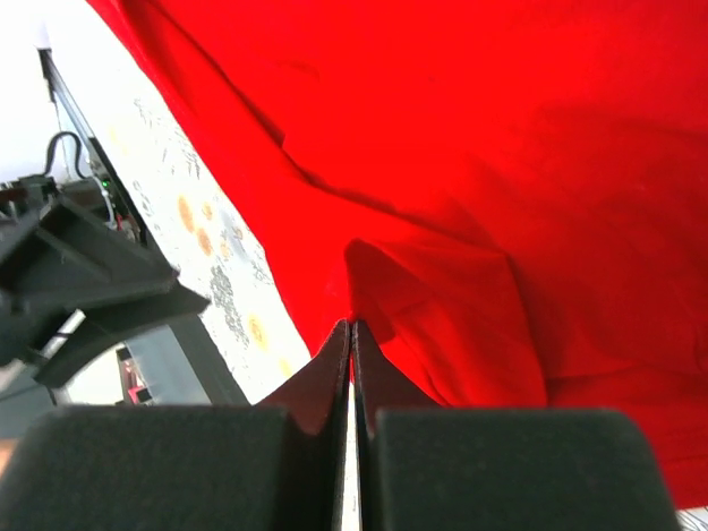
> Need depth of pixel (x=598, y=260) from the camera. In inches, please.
Approximately 5.5 inches
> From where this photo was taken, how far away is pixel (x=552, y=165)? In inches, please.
Approximately 5.6 inches
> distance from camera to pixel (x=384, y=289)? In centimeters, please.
Approximately 14.9 centimeters
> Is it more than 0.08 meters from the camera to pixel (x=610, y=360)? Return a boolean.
True
